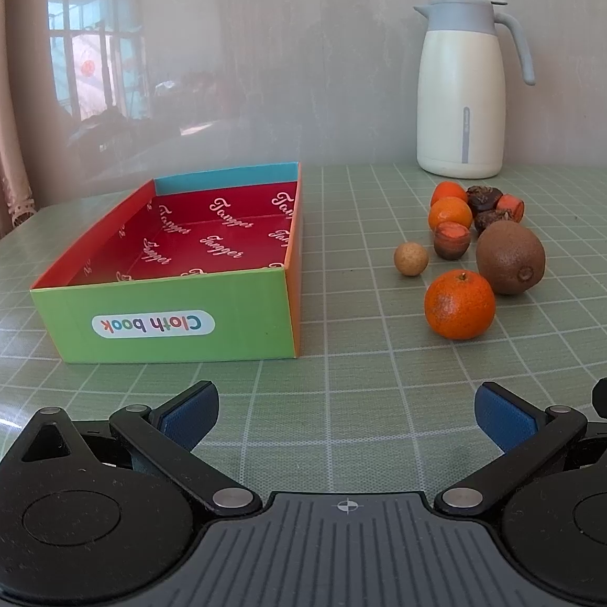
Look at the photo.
- In a depth image where larger numbers mean farther from the camera, which would have the smaller value, the white thermos jug or the tangerine seen at (460, 305)? Format: JSON
- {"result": "the tangerine"}
- Moving straight at a fixed speed, which of the tangerine seen at (460, 305) or the white thermos jug would take the camera fewer seconds to touch? Format: JSON
- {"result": "the tangerine"}
- For someone standing in front of the camera and facing it, is the white thermos jug to their right or left? Format: JSON
- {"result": "left"}
- Viewed upside down, would the kiwi look lower in the photo than the white thermos jug? Format: JSON
- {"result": "no"}
